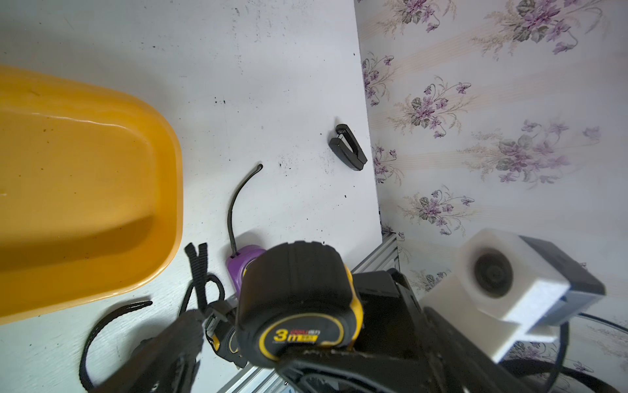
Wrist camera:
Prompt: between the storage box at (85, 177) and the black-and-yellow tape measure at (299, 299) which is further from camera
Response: The storage box

